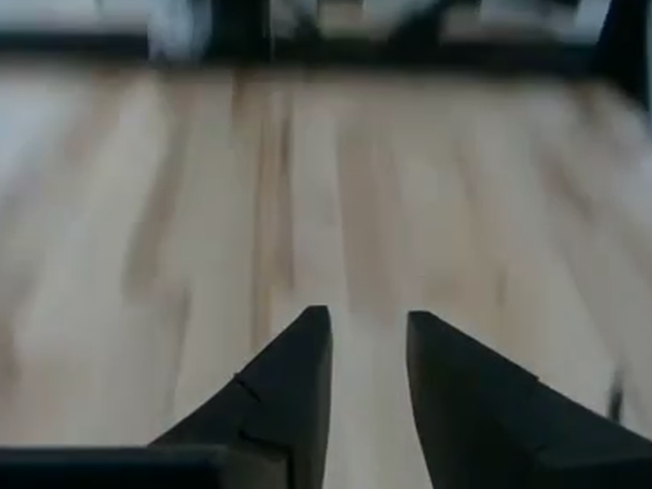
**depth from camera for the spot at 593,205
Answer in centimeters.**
39.6 centimeters.

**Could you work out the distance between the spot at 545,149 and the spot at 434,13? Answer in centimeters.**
17.6 centimeters.

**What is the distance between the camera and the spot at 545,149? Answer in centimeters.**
44.7 centimeters.

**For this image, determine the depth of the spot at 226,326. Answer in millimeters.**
301 millimeters.

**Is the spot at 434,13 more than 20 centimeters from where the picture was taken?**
Yes.

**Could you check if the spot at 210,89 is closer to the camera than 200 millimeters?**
No.

